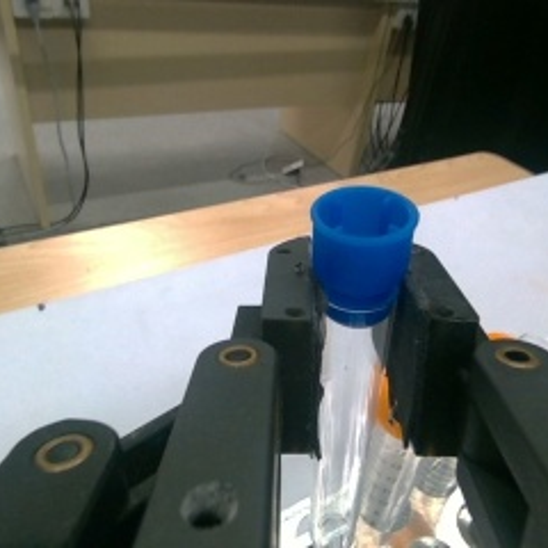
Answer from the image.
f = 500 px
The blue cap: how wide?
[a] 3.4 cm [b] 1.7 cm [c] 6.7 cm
b
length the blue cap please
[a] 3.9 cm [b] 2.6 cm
b
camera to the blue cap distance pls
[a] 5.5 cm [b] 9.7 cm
b
